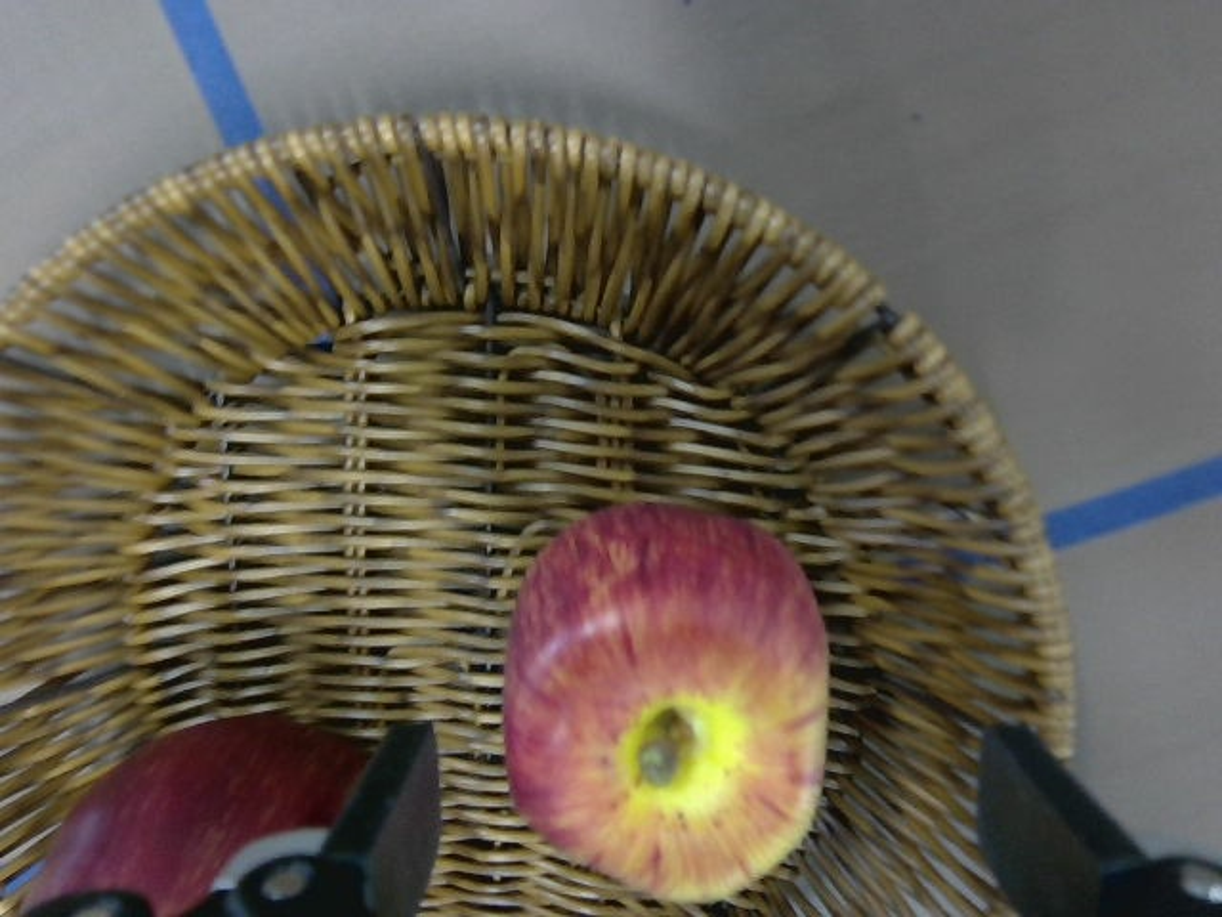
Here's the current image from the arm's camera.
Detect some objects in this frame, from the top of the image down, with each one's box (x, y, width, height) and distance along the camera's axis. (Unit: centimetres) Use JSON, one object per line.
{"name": "brown wicker basket", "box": [0, 117, 1073, 798], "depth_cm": 19.6}
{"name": "red apple", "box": [504, 504, 325, 398], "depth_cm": 14.1}
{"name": "red apple", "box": [27, 714, 342, 203], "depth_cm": 16.1}

